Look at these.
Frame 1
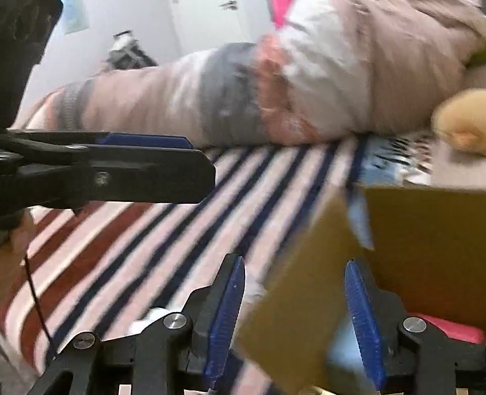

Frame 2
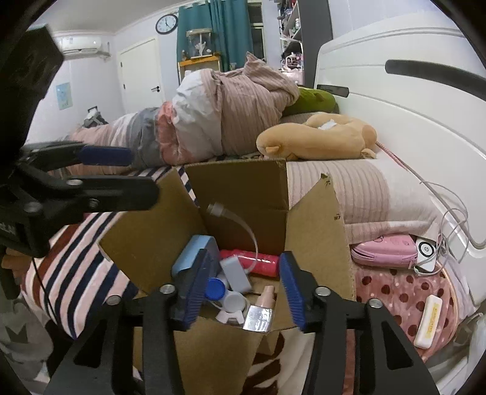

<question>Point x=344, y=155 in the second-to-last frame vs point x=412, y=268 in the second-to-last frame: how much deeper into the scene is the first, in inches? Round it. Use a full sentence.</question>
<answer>Subtracting the depth of point x=412, y=268 in the second-to-last frame from that of point x=344, y=155 in the second-to-last frame gives 16in.</answer>
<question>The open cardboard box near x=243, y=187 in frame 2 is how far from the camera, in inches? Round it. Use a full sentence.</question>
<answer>The depth of the open cardboard box near x=243, y=187 in frame 2 is 9in.</answer>
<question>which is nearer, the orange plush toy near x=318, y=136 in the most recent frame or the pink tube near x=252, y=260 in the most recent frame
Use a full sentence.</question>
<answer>Between the orange plush toy near x=318, y=136 in the most recent frame and the pink tube near x=252, y=260 in the most recent frame, the lens is nearest to the pink tube.</answer>
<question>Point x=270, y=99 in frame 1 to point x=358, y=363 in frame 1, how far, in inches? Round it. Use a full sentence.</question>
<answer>Measured in 3D, the distance from point x=270, y=99 in frame 1 to point x=358, y=363 in frame 1 is 23in.</answer>
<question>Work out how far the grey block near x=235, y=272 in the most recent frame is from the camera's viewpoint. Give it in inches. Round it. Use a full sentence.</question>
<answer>From where the picture was taken, the grey block near x=235, y=272 in the most recent frame is about 10in away.</answer>
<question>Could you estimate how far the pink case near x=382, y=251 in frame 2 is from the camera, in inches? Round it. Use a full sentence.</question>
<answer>The pink case near x=382, y=251 in frame 2 is at a depth of 9in.</answer>
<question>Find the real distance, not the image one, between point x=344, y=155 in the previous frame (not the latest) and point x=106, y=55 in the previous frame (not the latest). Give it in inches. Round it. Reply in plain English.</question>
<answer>Straight-line distance, point x=344, y=155 in the previous frame (not the latest) to point x=106, y=55 in the previous frame (not the latest): 110in.</answer>
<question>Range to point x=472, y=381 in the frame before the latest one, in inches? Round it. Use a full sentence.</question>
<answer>Looking through the camera, point x=472, y=381 in the frame before the latest one is about 2in away.</answer>
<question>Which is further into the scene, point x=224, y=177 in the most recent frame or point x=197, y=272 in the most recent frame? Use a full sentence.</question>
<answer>Given point x=224, y=177 in the most recent frame and point x=197, y=272 in the most recent frame, the farther one from the lens is point x=224, y=177 in the most recent frame.</answer>
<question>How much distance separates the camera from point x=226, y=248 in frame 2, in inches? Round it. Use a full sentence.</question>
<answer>Along the camera's viewing axis, point x=226, y=248 in frame 2 is 12in out.</answer>
